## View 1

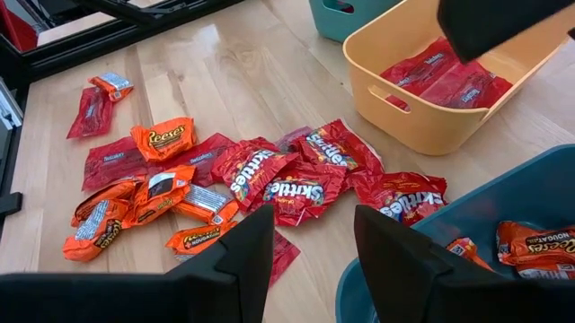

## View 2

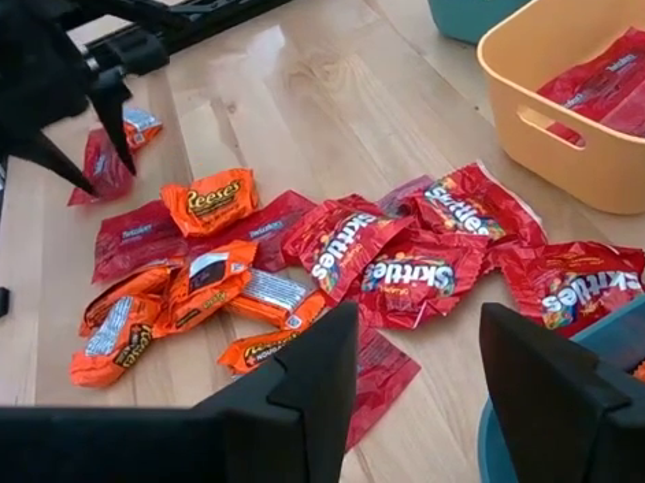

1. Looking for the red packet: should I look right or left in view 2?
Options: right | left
left
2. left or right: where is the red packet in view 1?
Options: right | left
left
